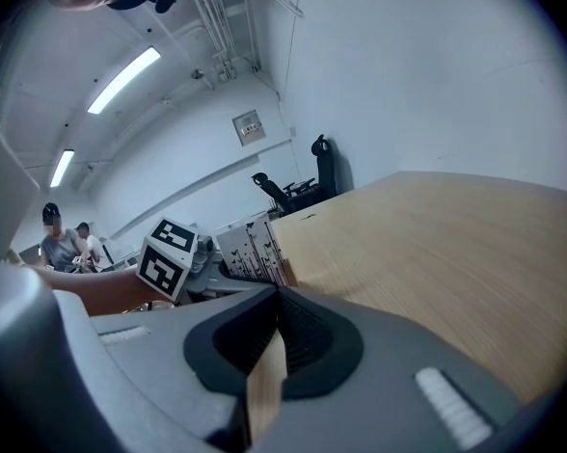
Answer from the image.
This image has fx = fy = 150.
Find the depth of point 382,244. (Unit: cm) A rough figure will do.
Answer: 24 cm
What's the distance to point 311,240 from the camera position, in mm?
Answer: 371 mm
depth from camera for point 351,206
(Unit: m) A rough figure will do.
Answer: 0.46 m
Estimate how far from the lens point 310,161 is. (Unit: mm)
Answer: 1963 mm
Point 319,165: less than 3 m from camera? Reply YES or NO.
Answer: YES
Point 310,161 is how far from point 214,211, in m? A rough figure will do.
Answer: 1.94 m
